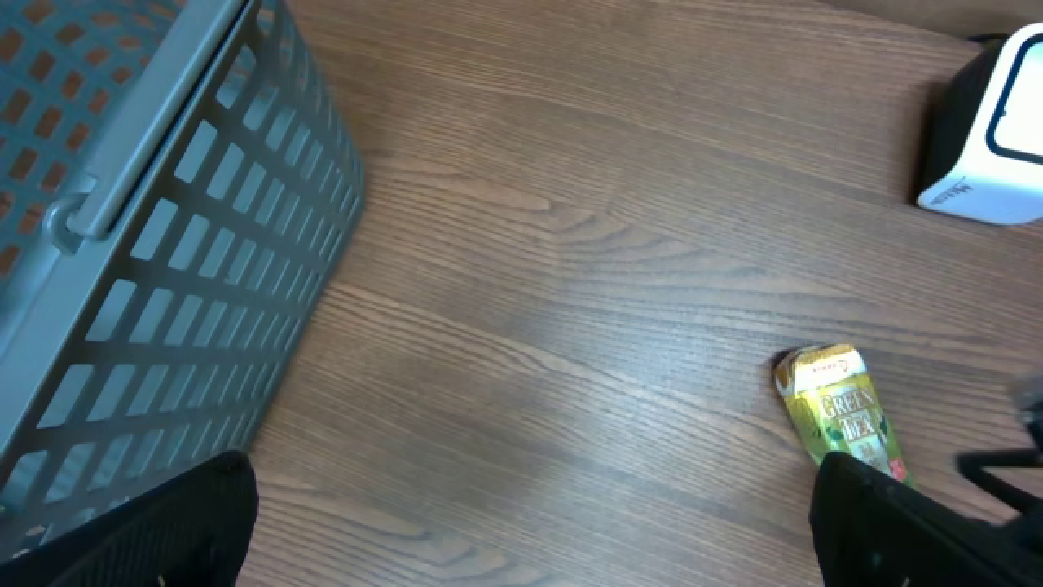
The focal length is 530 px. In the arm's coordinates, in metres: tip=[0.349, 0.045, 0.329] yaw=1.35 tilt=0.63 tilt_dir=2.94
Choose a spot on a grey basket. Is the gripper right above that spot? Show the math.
Grey basket: at (168, 279)
Going straight down, the gripper lands at: (527, 411)
Error right in the image ≈ -0.159 m
Error up in the image ≈ 0.063 m
Image right, in the arm's axes = (cos(yaw), sin(yaw)) = (cos(1.35), sin(1.35)) = (0.219, 0.976)
Image up, in the arm's axes = (-sin(yaw), cos(yaw)) = (-0.976, 0.219)
Move = error right × image right + error up × image up = -0.159 × (0.219, 0.976) + 0.063 × (-0.976, 0.219) = (-0.096, -0.141) m
New position = tip + move = (0.349, 0.045) + (-0.096, -0.141) = (0.253, -0.096) m
Length of the move = √((-0.096)² + (-0.141)²) = 0.171 m
Lined up (within 0.02 m)? 0.171 ≥ 0.02, so no
